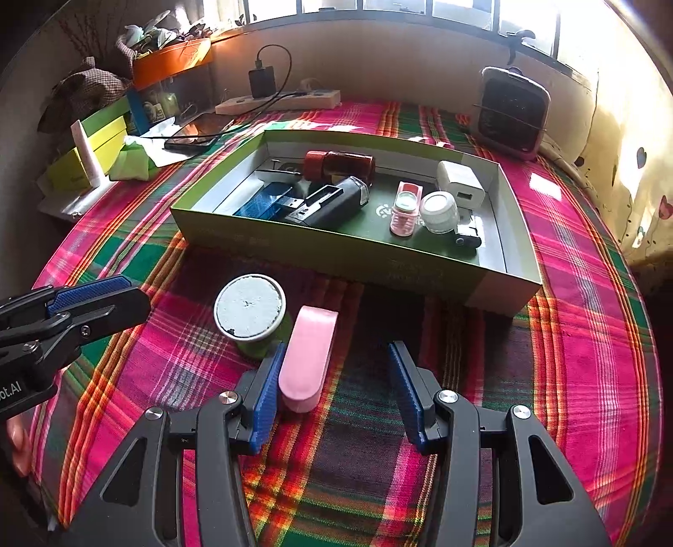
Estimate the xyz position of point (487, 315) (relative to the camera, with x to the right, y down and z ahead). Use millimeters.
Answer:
(93, 20, 137)

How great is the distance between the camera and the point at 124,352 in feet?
0.412

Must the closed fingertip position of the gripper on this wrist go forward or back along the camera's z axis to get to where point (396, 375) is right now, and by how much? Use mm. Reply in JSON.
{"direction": "back", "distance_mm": 30}

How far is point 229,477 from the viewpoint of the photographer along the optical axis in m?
0.046

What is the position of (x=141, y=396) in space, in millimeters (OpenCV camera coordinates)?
(-114, 67, 109)

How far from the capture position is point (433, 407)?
0.235 feet

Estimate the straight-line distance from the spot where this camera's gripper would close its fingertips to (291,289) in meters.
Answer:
0.049

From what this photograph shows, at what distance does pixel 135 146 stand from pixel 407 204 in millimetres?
348

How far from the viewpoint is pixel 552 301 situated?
0.459ft

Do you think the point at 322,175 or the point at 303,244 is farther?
the point at 322,175

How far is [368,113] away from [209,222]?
1.185 ft

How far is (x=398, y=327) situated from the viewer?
137 millimetres

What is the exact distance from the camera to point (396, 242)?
0.174m

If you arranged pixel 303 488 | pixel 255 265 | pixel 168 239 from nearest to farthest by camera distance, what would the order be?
pixel 303 488
pixel 255 265
pixel 168 239

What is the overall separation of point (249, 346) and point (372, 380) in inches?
2.46

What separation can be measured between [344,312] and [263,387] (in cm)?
7.0

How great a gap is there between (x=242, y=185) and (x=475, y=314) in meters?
0.224

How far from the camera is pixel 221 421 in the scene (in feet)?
0.213

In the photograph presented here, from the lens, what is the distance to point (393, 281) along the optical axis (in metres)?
0.144

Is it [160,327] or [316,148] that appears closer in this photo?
[160,327]

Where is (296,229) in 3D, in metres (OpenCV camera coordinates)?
(-0.020, -0.028, 0.134)

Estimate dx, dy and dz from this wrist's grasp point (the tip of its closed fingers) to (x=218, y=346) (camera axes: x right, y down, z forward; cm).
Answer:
(-6.6, -0.1, 0.3)

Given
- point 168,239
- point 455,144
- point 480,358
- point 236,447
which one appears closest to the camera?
point 236,447

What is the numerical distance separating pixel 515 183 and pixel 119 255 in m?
0.438

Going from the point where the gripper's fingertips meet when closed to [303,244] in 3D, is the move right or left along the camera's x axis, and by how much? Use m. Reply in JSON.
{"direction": "left", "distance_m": 0.018}

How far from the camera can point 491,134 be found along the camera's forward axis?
0.284m
